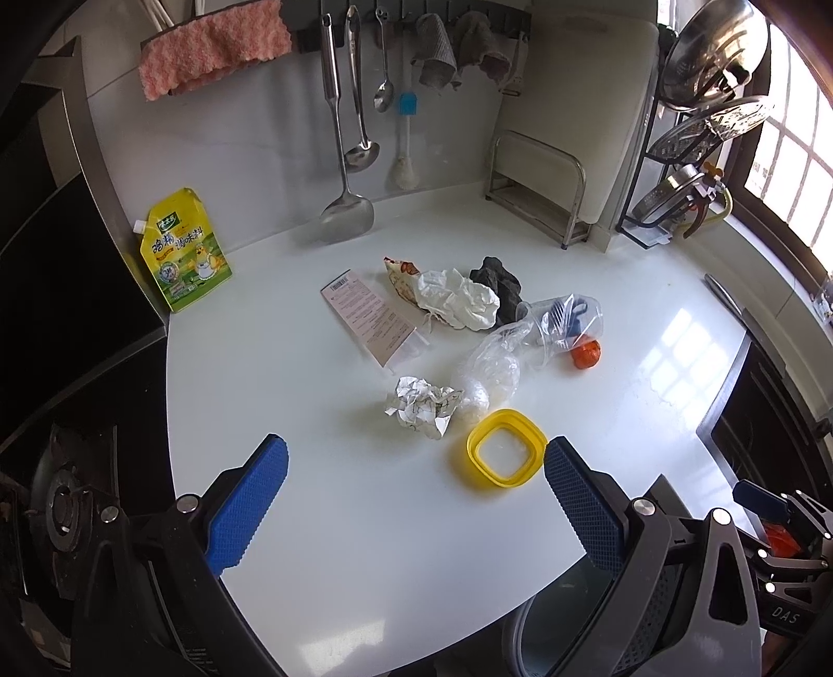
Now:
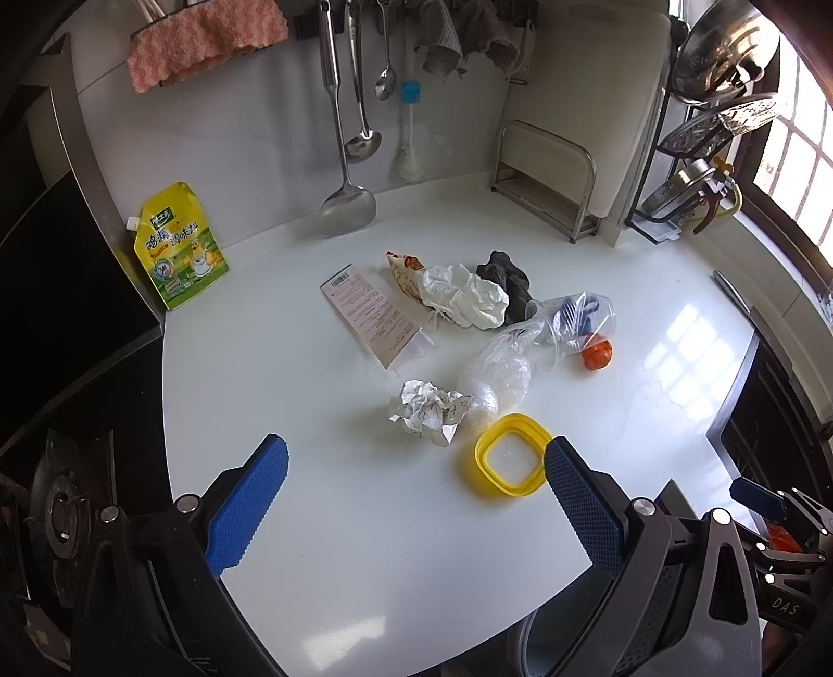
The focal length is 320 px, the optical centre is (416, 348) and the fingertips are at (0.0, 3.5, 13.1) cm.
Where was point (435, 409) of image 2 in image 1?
[428, 403]
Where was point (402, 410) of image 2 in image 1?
[397, 402]
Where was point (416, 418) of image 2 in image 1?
[410, 412]
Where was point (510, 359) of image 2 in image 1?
[501, 357]
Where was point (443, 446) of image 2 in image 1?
[436, 439]
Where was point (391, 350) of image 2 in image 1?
[387, 349]
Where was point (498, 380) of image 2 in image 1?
[489, 377]
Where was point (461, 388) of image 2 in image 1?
[453, 384]
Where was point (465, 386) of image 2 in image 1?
[458, 382]
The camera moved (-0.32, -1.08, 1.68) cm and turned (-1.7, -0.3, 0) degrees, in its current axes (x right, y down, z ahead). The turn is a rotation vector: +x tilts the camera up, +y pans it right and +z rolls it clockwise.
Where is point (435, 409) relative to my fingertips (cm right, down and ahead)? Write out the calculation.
Match in image 1: (428, 403)
Lens distortion: small
With the camera's turn undone = (428, 403) rotated by (1.7, 0.3, 0) degrees = (430, 393)
Shift in y = 393 − 409 = -16 px
Pixels from centre = 393 − 348 = 45 px
Depth = (focal length × move down − pixels from centre × move ahead) / shift = (320 × (-1.08) − 45 × 1.68) / (-16) = (-345.6 − 75.6) / (-16) = -421.2 / (-16) = 26.3 cm
Right of the camera = (x − centre x) × depth / focal length = (435 − 416) × 26.3 / 320 = 1.6 cm
Down from the camera = (y − centre y) × depth / focal length = (409 − 348) × 26.3 / 320 = 5.0 cm
Offset = (right, down, depth) − fingertips = (1.6, 5.0, 26.3) − (0.0, 3.5, 13.1) = (1.6, 1.5, 13.2) cm
Between the fingers? no
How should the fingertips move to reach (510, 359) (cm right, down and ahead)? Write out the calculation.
Match in image 1: (501, 357)
Lens distortion: too large to triangulate
Depth by eye ≈ 29.2 cm
Right of the camera ≈ 8.9 cm
Down from the camera ≈ 1.0 cm
Offset = (right, down, depth) − fingertips = (8.9, 1.0, 29.2) − (0.0, 3.5, 13.1) = (8.9, -2.5, 16.1) cm
Between the fingers? no
